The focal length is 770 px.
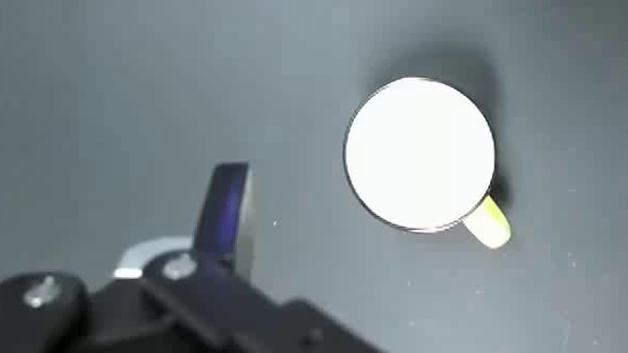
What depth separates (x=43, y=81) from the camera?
62.3 centimetres

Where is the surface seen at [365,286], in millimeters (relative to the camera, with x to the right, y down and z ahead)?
(38, 81, 587)

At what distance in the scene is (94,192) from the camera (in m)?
0.626

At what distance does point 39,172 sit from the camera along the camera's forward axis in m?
0.635

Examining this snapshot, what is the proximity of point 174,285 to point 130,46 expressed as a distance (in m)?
0.519

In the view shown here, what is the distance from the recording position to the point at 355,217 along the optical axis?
58.2cm

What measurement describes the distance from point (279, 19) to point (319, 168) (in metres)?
0.116

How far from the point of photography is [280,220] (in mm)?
595

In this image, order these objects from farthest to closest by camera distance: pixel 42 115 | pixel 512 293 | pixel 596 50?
pixel 42 115
pixel 512 293
pixel 596 50

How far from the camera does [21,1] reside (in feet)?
2.028

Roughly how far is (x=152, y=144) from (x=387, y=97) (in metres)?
0.219

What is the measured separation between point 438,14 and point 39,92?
1.069ft

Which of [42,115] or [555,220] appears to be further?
[42,115]

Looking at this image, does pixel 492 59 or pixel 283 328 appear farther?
pixel 492 59

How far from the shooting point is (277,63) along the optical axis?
0.578 meters

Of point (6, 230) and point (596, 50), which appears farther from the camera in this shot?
point (6, 230)

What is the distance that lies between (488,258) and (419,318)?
68mm

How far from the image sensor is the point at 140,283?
4.67 inches

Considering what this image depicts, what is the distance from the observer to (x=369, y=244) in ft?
1.911

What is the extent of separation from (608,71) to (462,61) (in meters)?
0.099

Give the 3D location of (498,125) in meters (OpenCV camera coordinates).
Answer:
(0.132, -0.036, 0.548)

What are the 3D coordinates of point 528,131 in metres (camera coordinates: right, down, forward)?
(0.151, -0.032, 0.545)

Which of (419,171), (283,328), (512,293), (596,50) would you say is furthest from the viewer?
(512,293)
